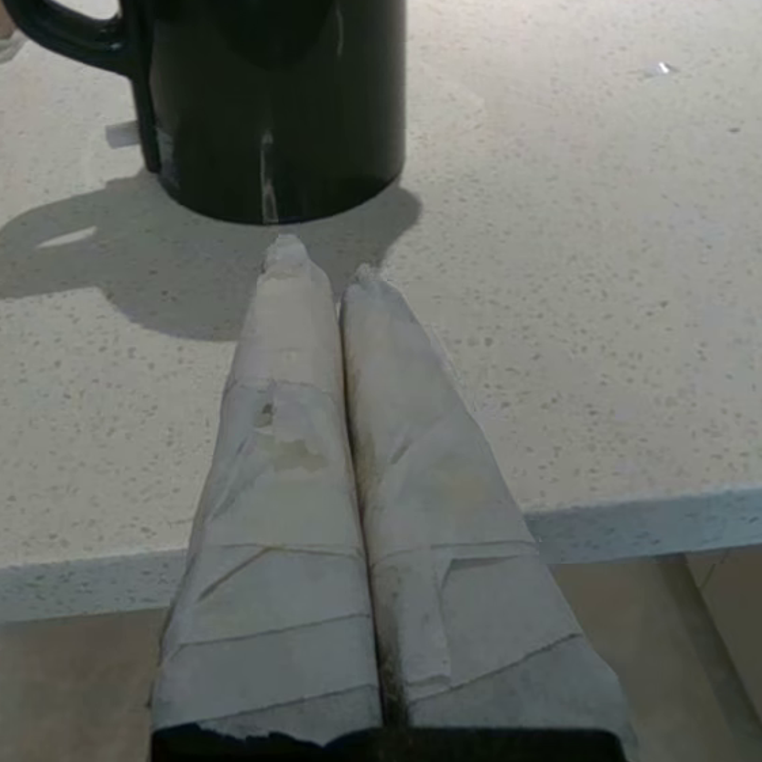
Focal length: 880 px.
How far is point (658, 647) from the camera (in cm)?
109.9
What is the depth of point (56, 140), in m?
0.520
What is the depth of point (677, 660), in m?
1.082
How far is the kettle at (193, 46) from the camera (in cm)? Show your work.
Real span ≈ 17.1 cm
Edge pixels: (42, 46), (405, 46)
Span in pixels = 405 - 42 = 363 px
Distance = focal length · real span / span in pixels = 880 · 17.1 / 363 = 41.5 cm
